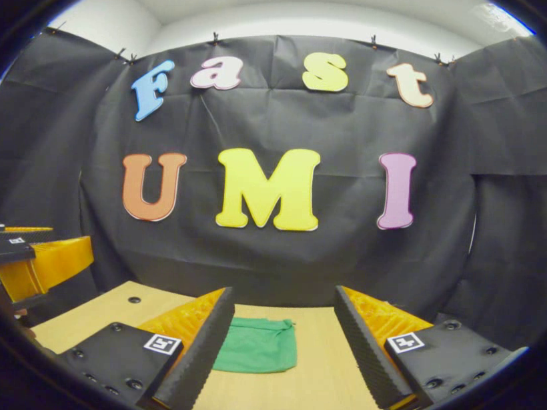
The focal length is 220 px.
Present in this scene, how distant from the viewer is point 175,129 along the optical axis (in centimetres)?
75.8

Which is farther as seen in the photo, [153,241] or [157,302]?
[153,241]

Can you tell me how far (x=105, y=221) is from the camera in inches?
29.17

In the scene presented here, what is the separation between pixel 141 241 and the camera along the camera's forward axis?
2.433 feet

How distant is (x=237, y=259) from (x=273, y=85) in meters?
0.787

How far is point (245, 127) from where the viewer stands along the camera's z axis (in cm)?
74.5

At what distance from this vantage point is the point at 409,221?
2.205ft

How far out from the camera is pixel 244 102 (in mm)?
751

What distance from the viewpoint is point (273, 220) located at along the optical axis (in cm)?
72.4

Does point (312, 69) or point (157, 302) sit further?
point (312, 69)

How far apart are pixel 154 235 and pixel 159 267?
0.476ft

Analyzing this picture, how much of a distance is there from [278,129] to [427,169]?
0.611 m

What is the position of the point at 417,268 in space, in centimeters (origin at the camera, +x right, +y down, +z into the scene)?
(56.8, 29.3, 67.4)

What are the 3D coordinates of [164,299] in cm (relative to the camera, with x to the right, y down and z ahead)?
(-42.4, 41.7, 67.5)

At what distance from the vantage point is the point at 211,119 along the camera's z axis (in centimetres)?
74.8

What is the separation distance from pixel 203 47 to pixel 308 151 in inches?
33.75

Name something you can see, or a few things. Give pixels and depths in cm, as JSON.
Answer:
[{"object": "shirt", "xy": [256, 346], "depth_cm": 47.2}]
